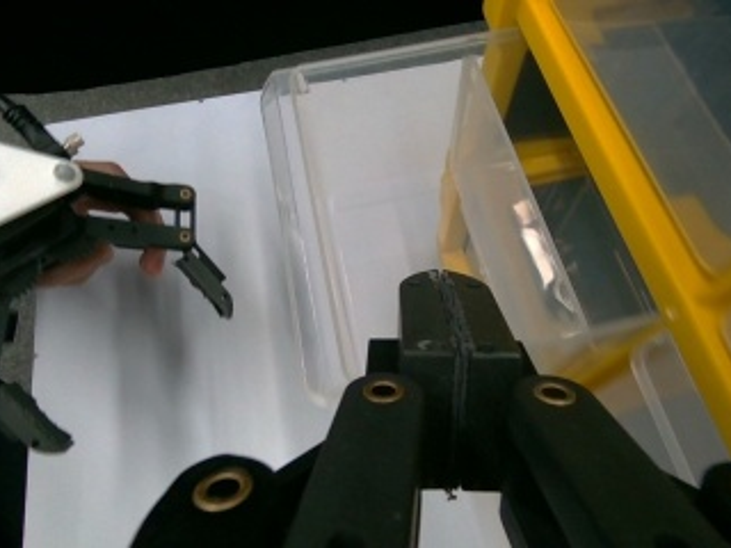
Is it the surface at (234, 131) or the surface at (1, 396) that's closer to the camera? The surface at (1, 396) is the nearer one.
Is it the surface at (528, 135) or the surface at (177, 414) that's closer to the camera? The surface at (528, 135) is the nearer one.
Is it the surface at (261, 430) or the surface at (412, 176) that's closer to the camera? The surface at (412, 176) is the nearer one.
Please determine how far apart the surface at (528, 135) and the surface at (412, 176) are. It comes to 0.061 m.
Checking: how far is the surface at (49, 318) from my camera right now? It's 0.352 m away.
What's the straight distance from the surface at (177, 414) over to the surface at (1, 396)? approx 0.115 m
